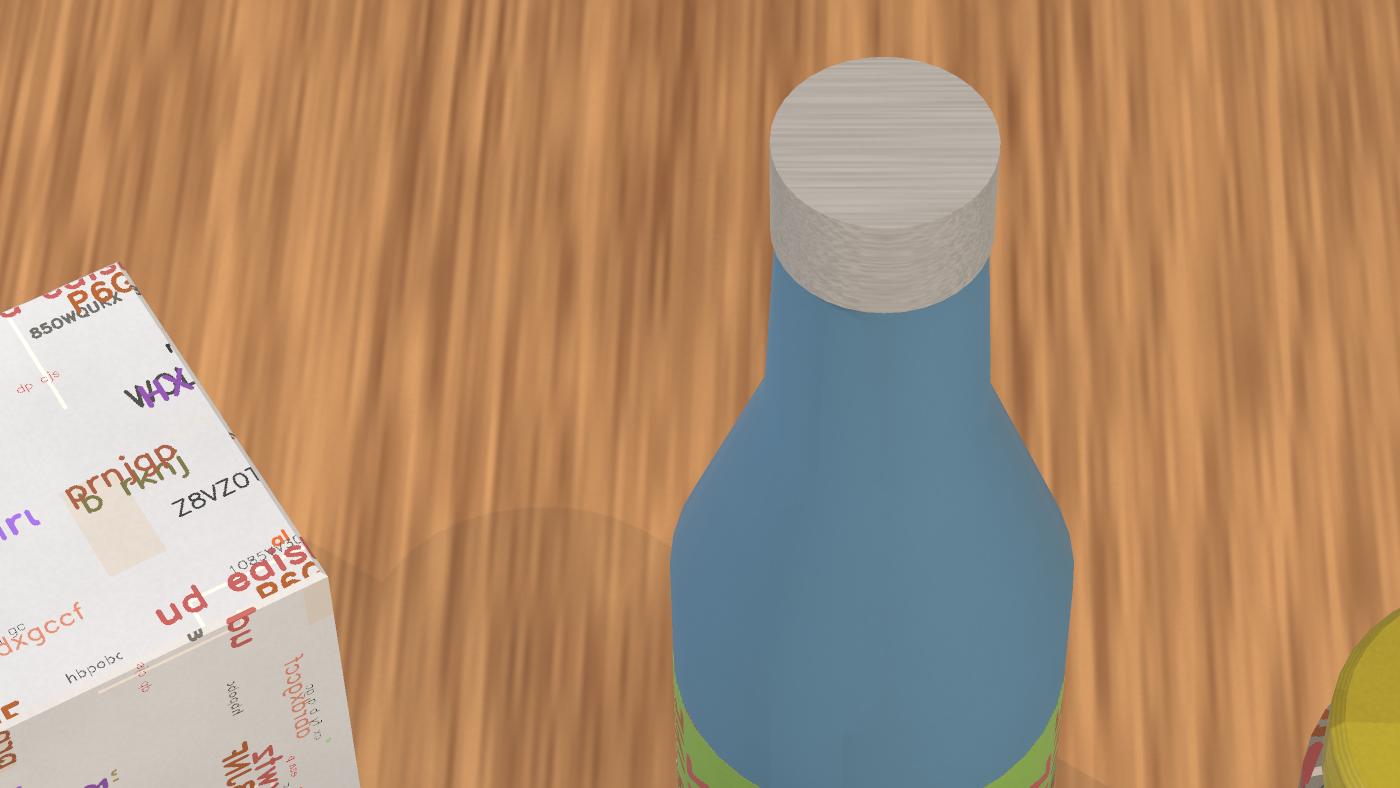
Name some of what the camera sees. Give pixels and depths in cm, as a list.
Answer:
- bottle (874, 478): 54.2 cm

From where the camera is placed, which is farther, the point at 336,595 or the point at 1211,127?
the point at 1211,127

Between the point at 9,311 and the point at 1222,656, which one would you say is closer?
the point at 9,311

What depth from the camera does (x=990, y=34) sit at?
84.1 centimetres

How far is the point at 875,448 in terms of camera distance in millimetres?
537

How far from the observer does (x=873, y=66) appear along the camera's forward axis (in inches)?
20.47

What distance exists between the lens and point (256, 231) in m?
0.809

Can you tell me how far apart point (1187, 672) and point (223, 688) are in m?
0.235

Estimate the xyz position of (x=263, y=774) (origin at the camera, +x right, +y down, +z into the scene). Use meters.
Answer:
(-0.065, 0.057, 0.587)

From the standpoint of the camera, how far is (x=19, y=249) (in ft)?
2.649

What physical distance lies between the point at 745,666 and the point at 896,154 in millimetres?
93

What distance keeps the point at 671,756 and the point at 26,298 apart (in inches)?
6.80

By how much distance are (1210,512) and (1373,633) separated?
0.173 m

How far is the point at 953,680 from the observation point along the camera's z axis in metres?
0.564

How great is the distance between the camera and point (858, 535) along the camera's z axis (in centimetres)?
54.8

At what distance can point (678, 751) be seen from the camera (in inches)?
24.19

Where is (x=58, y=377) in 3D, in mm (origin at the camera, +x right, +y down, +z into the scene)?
(-95, -2, 583)

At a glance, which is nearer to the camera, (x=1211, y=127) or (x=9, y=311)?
(x=9, y=311)
